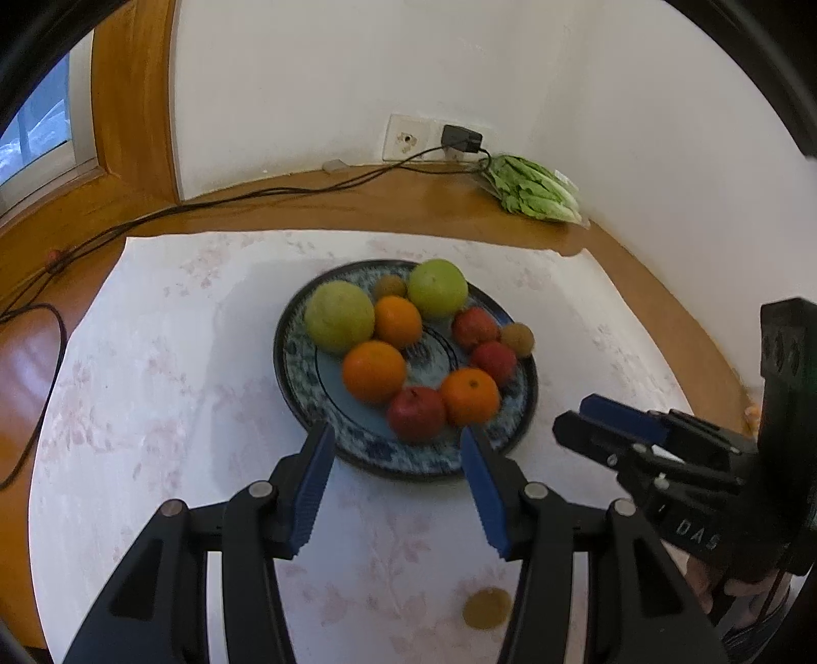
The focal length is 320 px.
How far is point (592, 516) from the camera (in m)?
0.065
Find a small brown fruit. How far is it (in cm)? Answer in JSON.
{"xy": [514, 335], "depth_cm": 20.1}
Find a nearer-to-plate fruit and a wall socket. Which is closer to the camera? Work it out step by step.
Nearer-to-plate fruit: pixel (338, 316), depth: about 17.0 cm
Wall socket: pixel (409, 135), depth: about 44.7 cm
Compare the depths: 17.0 < 44.7
Closer to the camera: nearer-to-plate fruit
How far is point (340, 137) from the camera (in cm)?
39.3
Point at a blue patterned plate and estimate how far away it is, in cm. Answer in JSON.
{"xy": [307, 374], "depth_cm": 18.0}
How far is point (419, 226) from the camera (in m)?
0.349
